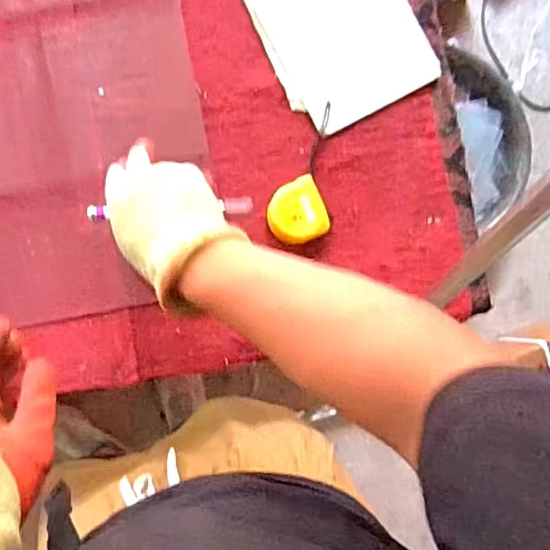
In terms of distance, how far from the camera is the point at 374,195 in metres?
0.697

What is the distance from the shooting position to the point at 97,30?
2.154 feet

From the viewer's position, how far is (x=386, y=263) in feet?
2.249

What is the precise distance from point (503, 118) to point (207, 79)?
112.4cm

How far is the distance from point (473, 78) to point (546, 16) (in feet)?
1.878

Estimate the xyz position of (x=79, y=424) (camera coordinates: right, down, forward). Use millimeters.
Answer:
(-497, 379, 1286)

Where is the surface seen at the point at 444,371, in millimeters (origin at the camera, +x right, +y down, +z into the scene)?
(94, 55, 314)

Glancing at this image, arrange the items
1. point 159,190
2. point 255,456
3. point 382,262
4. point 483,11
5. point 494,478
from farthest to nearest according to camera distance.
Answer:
1. point 483,11
2. point 382,262
3. point 255,456
4. point 159,190
5. point 494,478

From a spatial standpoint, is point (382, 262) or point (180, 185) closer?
point (180, 185)

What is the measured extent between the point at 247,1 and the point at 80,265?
1.265 ft

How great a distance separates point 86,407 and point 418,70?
109.2 cm

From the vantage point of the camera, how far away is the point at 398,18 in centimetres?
71.6

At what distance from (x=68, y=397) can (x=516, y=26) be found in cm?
173.2

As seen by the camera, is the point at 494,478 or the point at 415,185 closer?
the point at 494,478

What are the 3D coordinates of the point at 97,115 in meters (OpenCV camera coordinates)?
(-0.216, -0.192, 0.639)

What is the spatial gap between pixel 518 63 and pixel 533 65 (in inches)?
1.81

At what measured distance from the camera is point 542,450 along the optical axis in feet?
0.836

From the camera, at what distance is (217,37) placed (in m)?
0.679

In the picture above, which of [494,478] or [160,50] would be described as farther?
[160,50]

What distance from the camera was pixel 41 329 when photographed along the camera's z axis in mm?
589

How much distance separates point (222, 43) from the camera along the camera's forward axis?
680 millimetres

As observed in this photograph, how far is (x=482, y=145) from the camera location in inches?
60.33

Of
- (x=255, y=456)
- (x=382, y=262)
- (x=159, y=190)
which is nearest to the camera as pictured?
(x=159, y=190)
